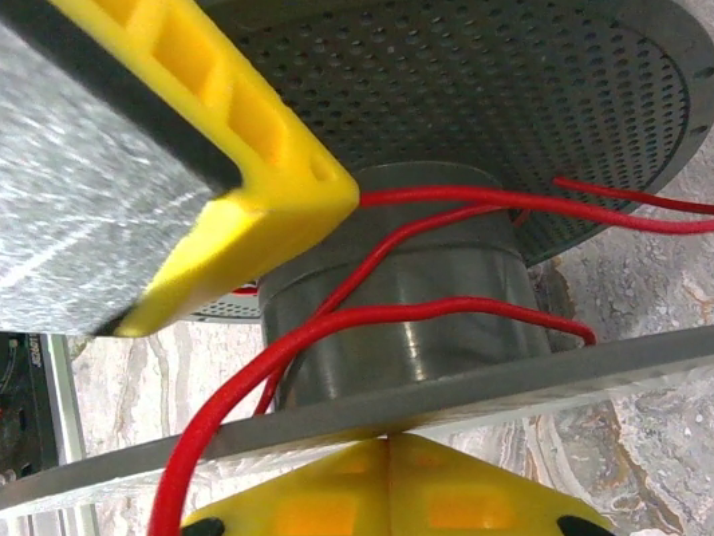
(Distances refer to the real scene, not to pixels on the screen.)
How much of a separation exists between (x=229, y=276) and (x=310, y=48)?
0.131 feet

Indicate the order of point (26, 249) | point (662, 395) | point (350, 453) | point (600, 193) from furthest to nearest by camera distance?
1. point (662, 395)
2. point (600, 193)
3. point (350, 453)
4. point (26, 249)

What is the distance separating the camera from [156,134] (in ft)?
0.160

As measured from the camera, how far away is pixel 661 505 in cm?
19.8

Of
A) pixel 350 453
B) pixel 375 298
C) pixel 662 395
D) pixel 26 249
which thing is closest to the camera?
pixel 26 249

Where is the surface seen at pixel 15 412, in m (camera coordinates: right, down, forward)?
(-0.244, 0.103, 0.385)

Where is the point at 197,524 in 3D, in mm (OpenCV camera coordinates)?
(-19, 31, 64)

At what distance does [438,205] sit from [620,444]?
15.7 centimetres

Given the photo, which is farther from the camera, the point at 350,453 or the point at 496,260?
the point at 496,260

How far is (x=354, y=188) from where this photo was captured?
82 mm

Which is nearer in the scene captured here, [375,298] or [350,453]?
[350,453]

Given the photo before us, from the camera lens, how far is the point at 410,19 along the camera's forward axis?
8.4cm

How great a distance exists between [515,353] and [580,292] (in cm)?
13.7

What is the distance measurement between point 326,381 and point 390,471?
0.032 metres

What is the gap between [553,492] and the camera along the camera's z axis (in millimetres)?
68

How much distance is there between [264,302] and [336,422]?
0.234 feet

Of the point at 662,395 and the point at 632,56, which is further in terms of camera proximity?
the point at 662,395

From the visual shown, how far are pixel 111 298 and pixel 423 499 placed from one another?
48 mm

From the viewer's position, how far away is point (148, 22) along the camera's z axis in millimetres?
53

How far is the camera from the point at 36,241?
59mm

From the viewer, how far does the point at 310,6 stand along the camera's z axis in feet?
0.256

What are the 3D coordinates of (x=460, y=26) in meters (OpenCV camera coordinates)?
(0.017, -0.041, 0.087)

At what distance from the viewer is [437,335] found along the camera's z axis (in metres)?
0.104
